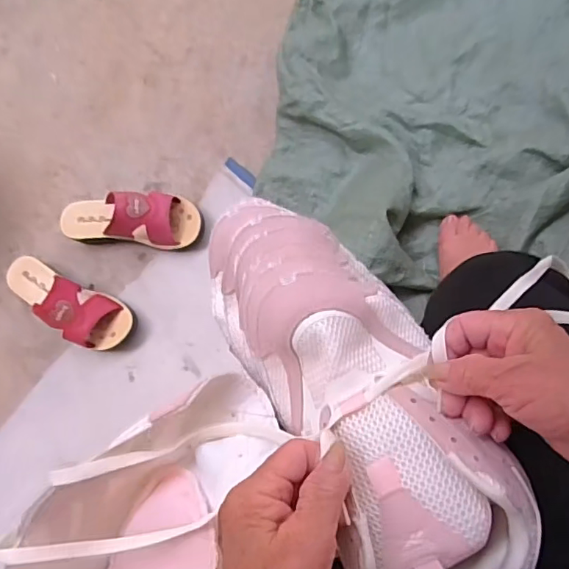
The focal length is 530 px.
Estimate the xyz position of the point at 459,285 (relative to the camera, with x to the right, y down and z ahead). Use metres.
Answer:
(0.131, 0.001, 0.379)

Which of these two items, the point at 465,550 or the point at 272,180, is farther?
the point at 272,180

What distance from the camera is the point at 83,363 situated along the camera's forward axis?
895 mm

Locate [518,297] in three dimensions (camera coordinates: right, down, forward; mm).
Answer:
(155, 8, 328)

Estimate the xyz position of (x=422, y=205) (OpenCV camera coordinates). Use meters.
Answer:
(0.209, -0.116, 0.780)

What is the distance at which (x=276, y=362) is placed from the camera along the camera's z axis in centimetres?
35.3

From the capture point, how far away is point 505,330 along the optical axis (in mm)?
270

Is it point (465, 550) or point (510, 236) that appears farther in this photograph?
point (510, 236)

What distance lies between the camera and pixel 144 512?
0.352 m

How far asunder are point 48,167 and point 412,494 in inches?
35.76

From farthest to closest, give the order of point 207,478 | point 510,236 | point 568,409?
point 510,236
point 207,478
point 568,409

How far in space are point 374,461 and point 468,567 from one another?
0.106 metres

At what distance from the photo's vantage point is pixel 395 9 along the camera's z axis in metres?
0.869

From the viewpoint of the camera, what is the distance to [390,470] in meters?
0.283

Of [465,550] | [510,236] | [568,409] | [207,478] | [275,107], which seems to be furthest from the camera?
[275,107]

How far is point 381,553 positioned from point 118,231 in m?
0.688

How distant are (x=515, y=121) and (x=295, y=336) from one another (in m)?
0.622

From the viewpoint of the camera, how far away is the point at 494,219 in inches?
29.76

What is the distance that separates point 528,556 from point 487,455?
0.222 ft

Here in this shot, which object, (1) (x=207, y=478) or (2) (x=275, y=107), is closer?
(1) (x=207, y=478)

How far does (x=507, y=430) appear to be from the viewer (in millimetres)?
277

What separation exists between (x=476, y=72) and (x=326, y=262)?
61.6 cm

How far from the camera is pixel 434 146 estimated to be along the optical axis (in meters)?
0.808
